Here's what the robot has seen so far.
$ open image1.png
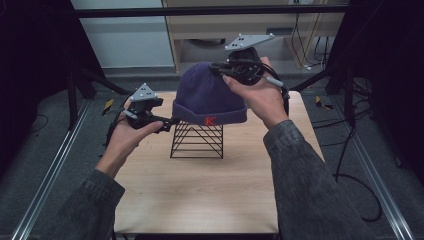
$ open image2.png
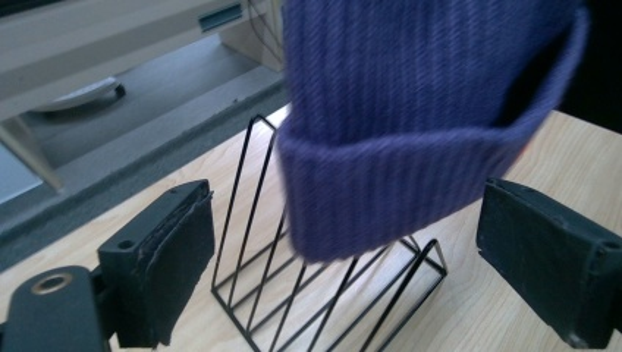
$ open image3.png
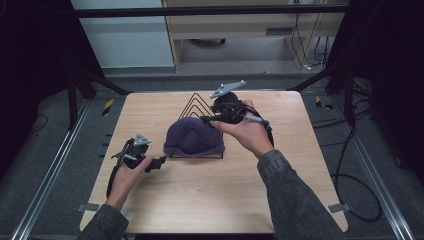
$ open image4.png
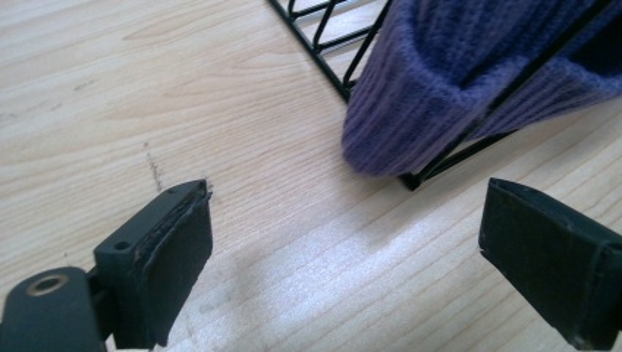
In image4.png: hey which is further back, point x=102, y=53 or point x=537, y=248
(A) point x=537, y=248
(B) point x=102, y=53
B
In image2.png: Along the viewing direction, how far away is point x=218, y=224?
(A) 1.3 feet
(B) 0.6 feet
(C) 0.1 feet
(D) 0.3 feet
A
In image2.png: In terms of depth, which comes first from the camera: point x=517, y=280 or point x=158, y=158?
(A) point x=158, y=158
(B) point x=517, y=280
B
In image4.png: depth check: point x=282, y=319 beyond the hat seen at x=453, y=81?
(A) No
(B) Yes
B
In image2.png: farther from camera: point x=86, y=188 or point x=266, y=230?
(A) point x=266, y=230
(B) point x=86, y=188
B
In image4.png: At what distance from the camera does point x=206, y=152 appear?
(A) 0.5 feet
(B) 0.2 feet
A
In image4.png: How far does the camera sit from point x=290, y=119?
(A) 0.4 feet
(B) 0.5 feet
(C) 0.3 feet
B
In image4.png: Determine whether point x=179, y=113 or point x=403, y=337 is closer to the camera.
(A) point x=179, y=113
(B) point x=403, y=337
B
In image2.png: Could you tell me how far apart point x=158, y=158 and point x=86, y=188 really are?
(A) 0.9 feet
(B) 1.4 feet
A
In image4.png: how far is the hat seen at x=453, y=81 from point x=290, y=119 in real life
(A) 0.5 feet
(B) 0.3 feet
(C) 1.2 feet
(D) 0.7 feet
B
